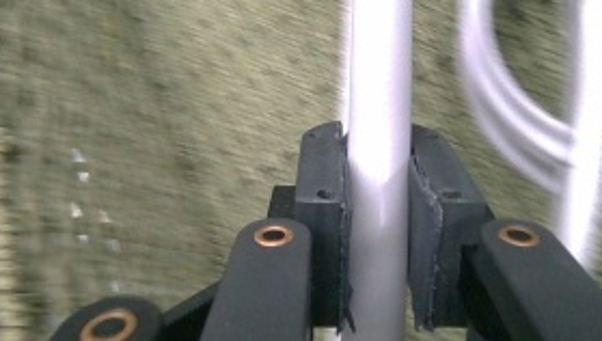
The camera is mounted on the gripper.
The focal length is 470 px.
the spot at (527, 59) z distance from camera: 19.8 cm
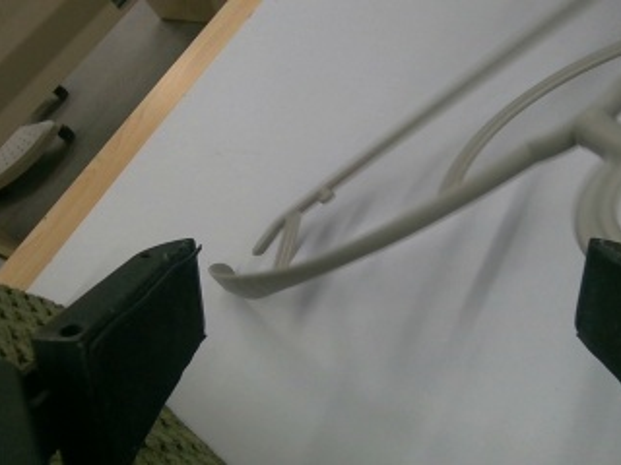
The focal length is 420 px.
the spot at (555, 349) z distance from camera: 19.5 cm
